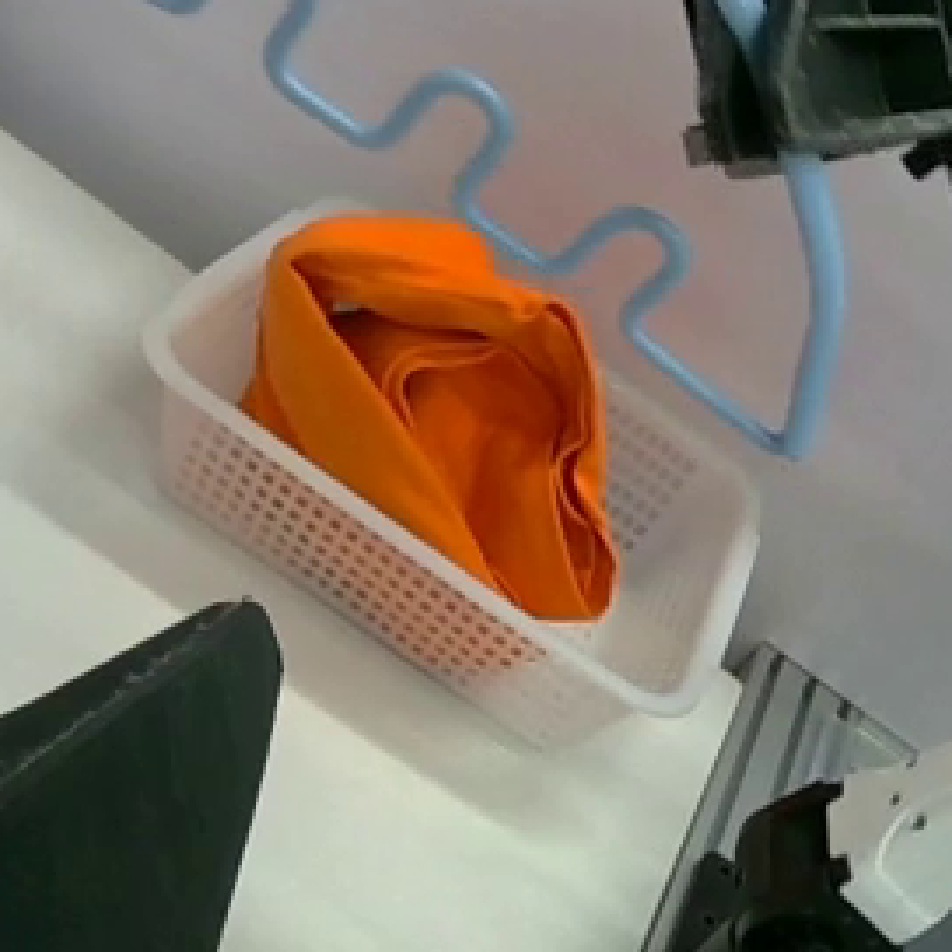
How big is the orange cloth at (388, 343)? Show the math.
Real size ~ 21.2 cm
Endpoints: (272, 261), (603, 496)
Size in the image = sqrt((603 - 272)**2 + (496 - 261)**2) = 406 px
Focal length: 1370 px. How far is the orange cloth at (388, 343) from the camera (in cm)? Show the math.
Distance = focal length * real size / size in the image = 1370 * 21.2 / 406 = 71.5 cm
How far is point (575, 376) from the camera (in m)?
0.726
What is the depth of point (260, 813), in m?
0.654
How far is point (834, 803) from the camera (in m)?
0.635
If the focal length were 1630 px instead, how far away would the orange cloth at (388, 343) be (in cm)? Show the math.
Distance = focal length * real size / size in the image = 1630 * 21.2 / 406 = 85.1 cm
